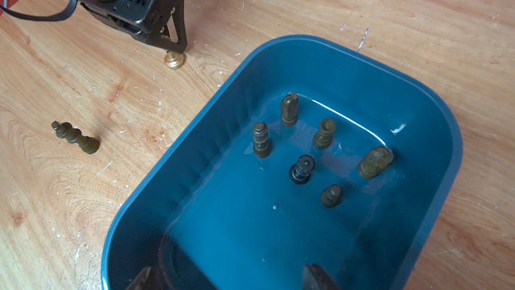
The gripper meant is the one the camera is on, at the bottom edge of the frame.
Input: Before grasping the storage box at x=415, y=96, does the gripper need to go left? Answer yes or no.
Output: No.
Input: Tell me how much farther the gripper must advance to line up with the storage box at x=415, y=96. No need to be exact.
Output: For the fingertips to be even with the storage box at x=415, y=96, the arm must advance 4 in.
